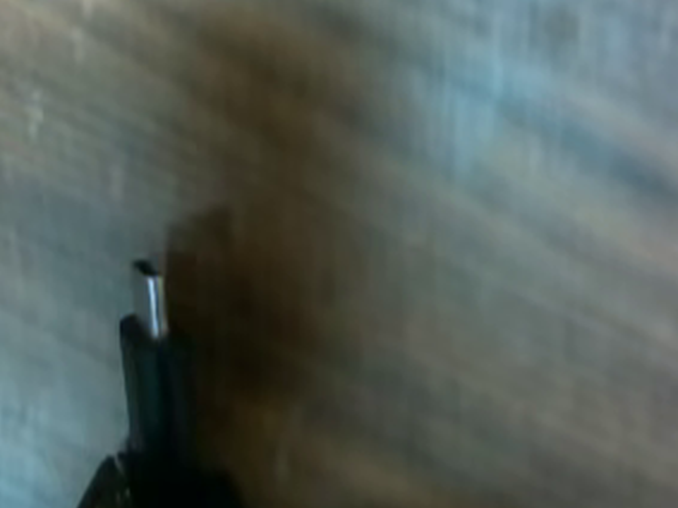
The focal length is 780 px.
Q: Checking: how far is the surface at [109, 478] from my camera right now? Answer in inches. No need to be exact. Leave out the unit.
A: 3
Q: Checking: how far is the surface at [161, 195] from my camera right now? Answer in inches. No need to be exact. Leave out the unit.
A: 4
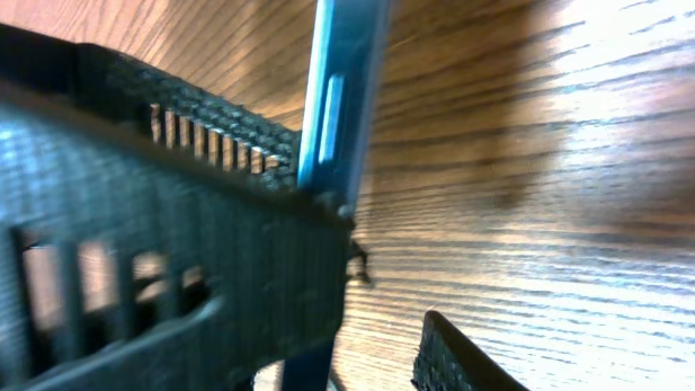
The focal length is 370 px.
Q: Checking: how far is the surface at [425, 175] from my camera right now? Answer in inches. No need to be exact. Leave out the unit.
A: 5
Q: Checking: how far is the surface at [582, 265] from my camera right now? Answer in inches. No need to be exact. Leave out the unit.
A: 4
